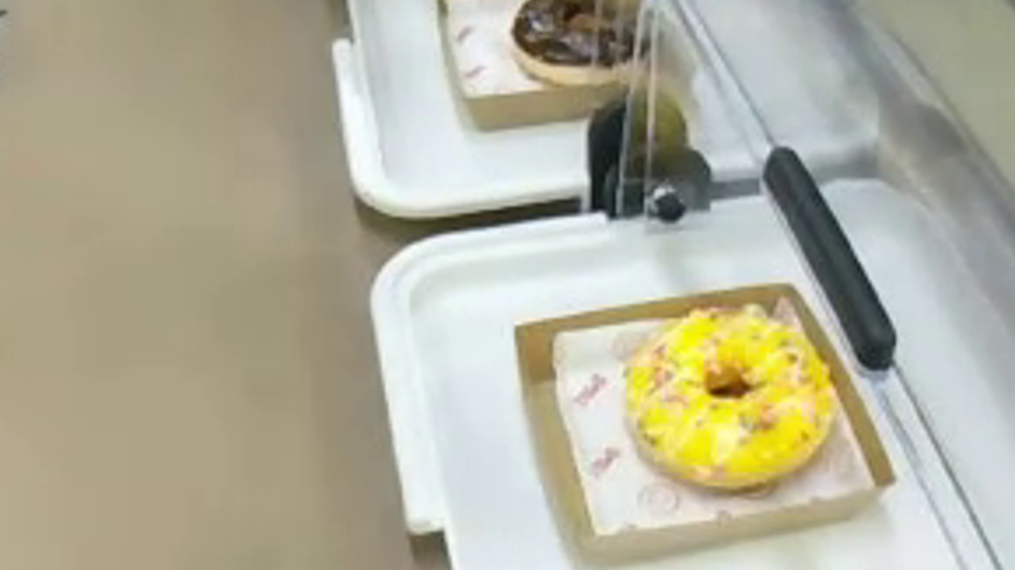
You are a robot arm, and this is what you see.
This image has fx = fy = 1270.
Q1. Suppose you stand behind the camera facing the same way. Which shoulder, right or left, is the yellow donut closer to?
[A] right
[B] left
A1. A

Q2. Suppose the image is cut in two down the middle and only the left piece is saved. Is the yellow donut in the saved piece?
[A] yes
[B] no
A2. B

